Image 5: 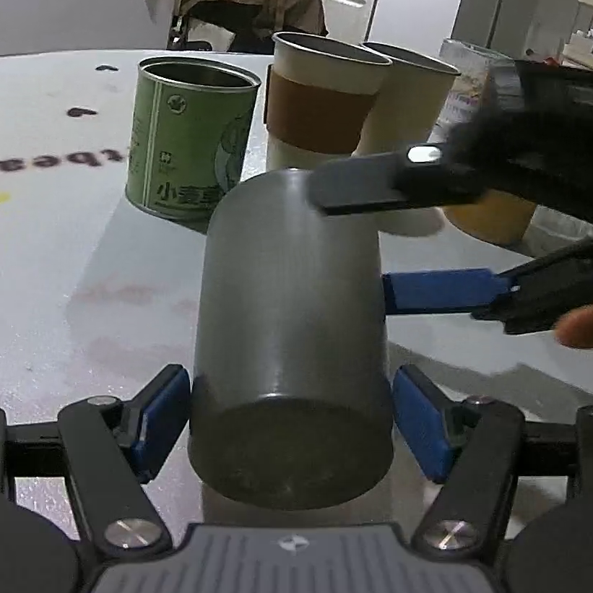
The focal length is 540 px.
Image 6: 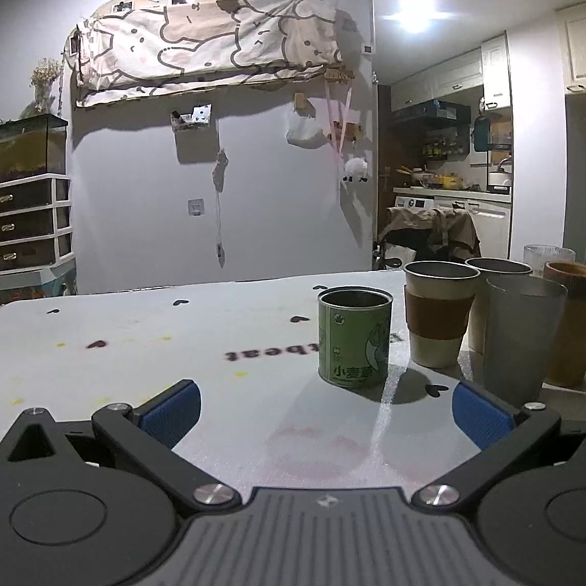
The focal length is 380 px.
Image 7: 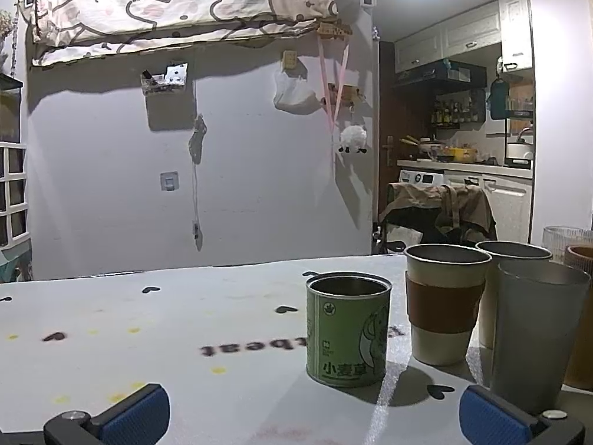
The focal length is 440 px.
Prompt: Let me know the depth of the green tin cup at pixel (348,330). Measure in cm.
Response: 34.2 cm.

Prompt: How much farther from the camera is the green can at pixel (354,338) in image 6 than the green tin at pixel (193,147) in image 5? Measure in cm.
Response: 5.5 cm.

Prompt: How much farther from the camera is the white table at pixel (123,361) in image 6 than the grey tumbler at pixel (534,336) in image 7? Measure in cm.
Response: 10.9 cm.

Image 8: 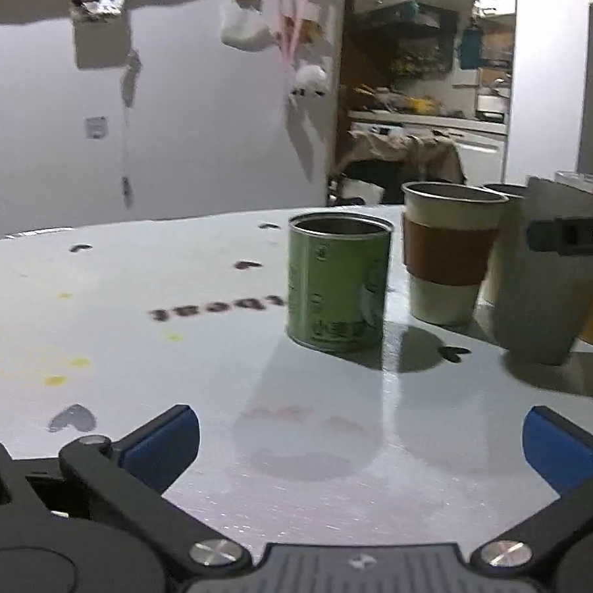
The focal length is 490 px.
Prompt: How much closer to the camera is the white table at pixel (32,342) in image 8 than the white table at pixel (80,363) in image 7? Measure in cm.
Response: 8.6 cm.

